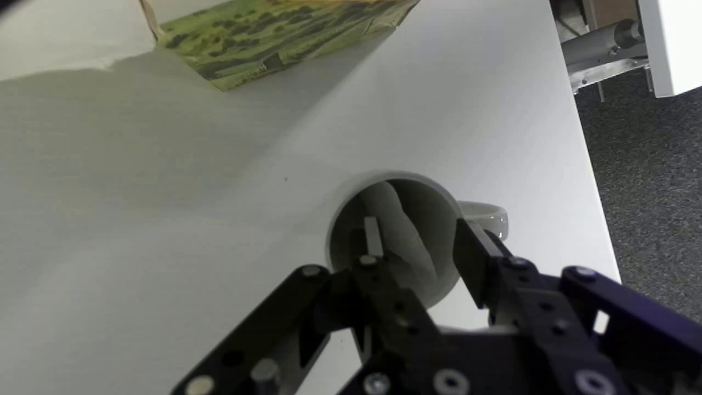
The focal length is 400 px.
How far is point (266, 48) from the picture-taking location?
194 mm

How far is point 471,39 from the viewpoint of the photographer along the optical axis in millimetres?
287

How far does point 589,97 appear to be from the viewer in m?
1.328

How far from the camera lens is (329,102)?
0.926 ft

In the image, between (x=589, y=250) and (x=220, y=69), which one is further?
(x=589, y=250)

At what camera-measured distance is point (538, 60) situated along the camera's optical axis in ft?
0.957

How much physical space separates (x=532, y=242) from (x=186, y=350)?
27.4 cm

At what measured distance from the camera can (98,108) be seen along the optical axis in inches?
10.50

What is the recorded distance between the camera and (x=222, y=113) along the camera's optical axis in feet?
0.905

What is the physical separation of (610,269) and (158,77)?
361 mm

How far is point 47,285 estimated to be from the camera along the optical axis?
0.279 meters

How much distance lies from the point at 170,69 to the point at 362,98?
131 mm

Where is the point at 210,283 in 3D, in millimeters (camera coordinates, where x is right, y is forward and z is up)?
(-102, 292, -61)

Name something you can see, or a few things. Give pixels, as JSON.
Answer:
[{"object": "mug", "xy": [436, 219]}, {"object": "pale tea bag", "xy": [403, 233]}]

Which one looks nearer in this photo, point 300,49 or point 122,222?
point 300,49

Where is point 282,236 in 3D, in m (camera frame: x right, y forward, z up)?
(-0.050, 0.292, -0.027)

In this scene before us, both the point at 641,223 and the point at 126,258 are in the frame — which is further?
the point at 641,223

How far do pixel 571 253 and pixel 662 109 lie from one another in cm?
142.5
